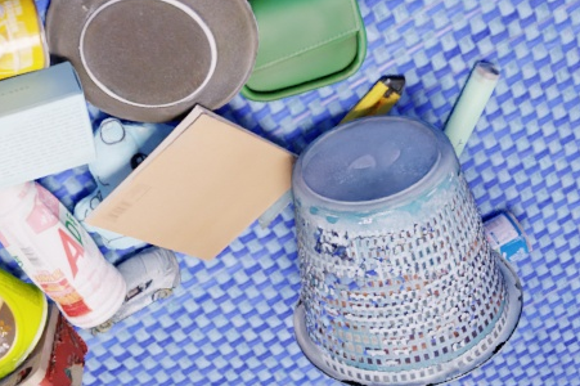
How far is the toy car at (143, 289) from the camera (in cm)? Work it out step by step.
Edges: (89, 329), (180, 279)
Physical size ~ 10.4 cm
Size in pixels = sqrt((180 - 89)**2 + (329 - 279)**2) = 104 px
Focal length ~ 1180 px
Distance from the camera = focal length * physical size / size in pixels = 1180 * 10.4 / 104 = 118.0 cm
